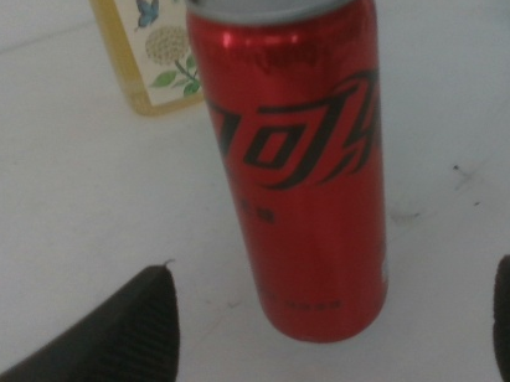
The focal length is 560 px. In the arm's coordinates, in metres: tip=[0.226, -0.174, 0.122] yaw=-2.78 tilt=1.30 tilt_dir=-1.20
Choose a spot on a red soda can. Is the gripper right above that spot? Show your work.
Red soda can: pixel (282, 16)
Where the gripper would land: below the image
Error right in the image ~ -0.010 m
Error up in the image ~ 0.061 m
Image right, in the arm's axes = (cos(yaw), sin(yaw)) = (cos(-2.78), sin(-2.78)) = (-0.935, -0.354)
Image up, in the arm's axes = (-sin(yaw), cos(yaw)) = (0.354, -0.935)
Move = error right * image right + error up * image up = -0.010 * (-0.935, -0.354) + 0.061 * (0.354, -0.935) = (0.031, -0.053) m
Target = tip + move = (0.226, -0.174) + (0.031, -0.053) = (0.257, -0.227) m
Distance to move = sqrt(0.031**2 + (-0.053)**2) = 0.061 m
Lined up (within 0.02 m)? 0.061 >= 0.02, so no
